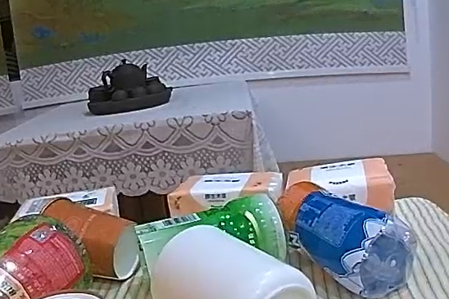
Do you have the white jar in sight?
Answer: yes
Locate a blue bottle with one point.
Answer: 351,248
